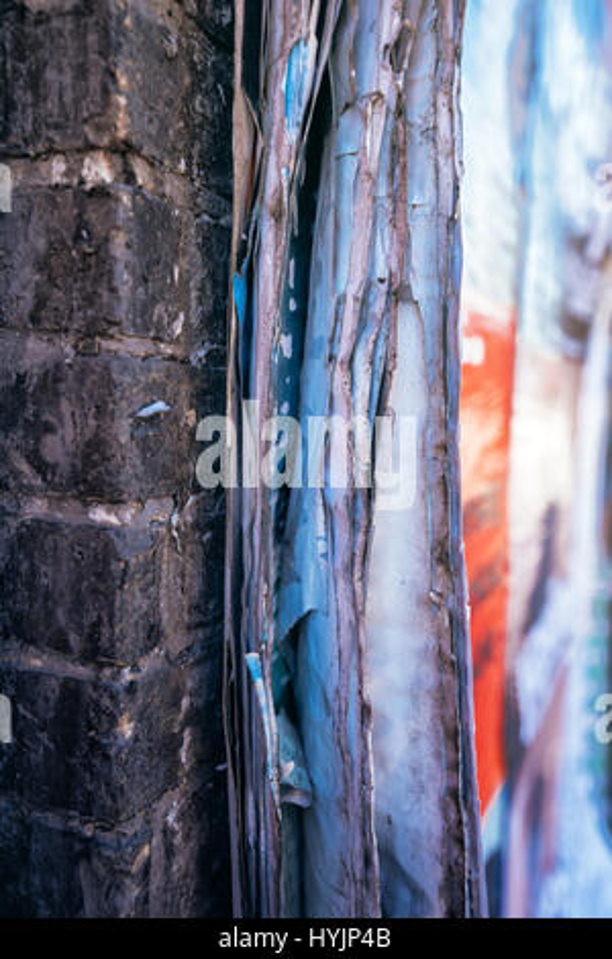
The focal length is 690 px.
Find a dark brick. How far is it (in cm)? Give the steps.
Location: (194, 580)
Edge pixels: (180, 653), (202, 496)
Apparent span = √((202 - 180)² + (653 - 496)²) = 159 px
Actual span ≈ 6.8 cm
Depth = focal length · actual span / apparent span = 690 · 6.8 / 159 = 29.5 cm
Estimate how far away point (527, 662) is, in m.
0.356
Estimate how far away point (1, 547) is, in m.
0.279
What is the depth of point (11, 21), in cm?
25.6
